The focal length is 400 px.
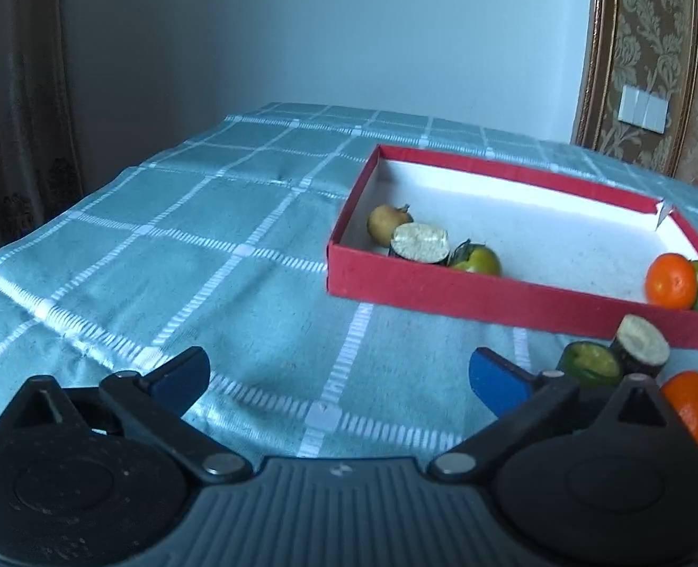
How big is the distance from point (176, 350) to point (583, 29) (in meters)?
0.96

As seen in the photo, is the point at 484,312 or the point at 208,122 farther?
the point at 208,122

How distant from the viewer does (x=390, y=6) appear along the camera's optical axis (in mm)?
673

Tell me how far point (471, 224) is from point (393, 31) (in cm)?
62.8

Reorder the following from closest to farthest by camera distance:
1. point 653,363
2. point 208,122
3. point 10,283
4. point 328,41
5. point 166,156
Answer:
point 653,363 < point 10,283 < point 166,156 < point 328,41 < point 208,122

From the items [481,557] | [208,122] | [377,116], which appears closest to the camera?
[481,557]

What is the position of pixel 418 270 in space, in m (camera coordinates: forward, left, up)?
(0.200, -0.035, 0.007)

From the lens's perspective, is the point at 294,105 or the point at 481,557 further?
the point at 294,105

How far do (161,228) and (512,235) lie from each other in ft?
0.90

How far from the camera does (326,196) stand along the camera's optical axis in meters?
0.34

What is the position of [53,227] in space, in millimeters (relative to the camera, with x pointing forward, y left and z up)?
(270, 257, 43)

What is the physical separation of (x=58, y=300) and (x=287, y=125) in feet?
1.36

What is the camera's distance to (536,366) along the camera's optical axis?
0.618ft

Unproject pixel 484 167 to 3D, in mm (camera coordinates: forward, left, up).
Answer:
(344, -128, 107)

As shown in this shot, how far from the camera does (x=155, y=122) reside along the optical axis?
2.616 feet

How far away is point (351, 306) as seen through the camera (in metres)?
0.22

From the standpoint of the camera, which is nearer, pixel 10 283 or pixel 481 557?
pixel 481 557

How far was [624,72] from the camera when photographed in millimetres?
657

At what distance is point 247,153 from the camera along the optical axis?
16.45 inches

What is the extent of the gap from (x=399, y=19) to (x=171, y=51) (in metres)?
0.51

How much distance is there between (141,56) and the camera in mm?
701

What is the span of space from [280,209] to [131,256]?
0.12 metres

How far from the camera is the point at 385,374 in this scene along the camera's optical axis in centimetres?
18.3
